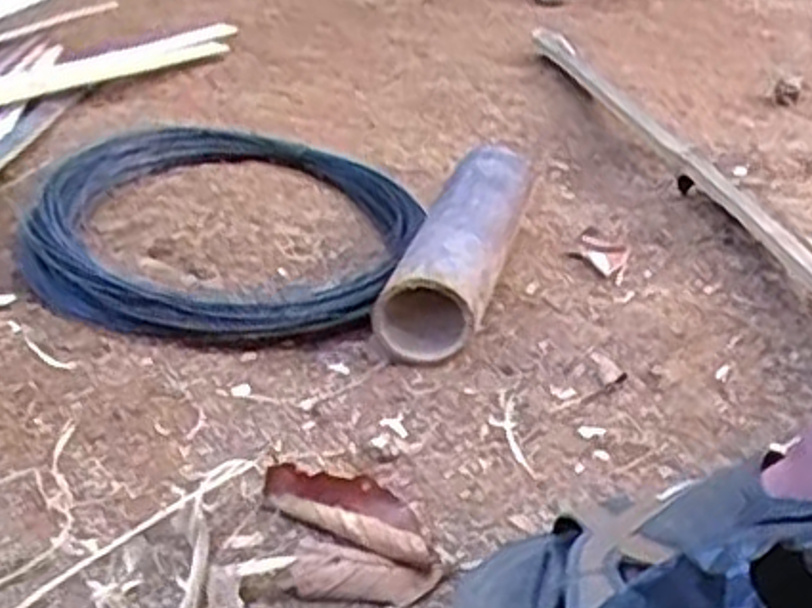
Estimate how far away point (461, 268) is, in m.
0.828
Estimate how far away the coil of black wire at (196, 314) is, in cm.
94.2
